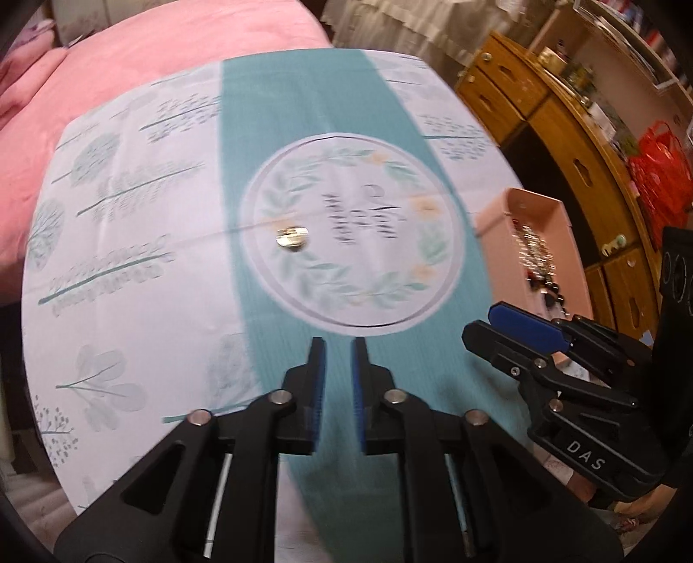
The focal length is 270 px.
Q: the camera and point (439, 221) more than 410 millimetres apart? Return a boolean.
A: False
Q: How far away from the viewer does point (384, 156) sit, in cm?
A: 25.7 centimetres.
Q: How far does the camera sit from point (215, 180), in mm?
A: Estimated at 214 millimetres.
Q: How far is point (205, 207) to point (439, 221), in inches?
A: Looks like 8.5 inches.
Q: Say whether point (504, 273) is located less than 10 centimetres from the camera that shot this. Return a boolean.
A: False
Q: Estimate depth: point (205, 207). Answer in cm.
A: Point (205, 207) sits about 20.5 centimetres away.
